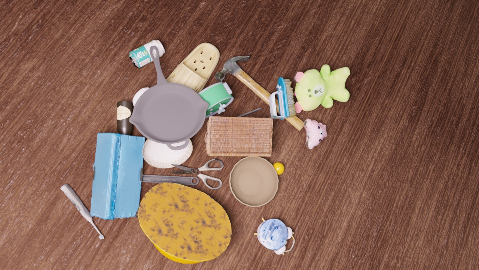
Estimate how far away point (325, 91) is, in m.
1.092
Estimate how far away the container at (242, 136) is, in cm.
103.2
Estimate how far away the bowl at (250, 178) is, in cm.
105.2
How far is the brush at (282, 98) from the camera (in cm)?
109.7
